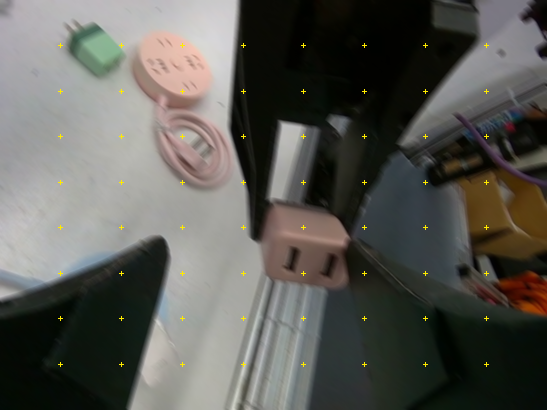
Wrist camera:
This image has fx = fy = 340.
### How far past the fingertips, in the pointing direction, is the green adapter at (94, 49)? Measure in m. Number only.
0.294

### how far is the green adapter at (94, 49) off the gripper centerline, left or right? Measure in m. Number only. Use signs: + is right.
-0.192

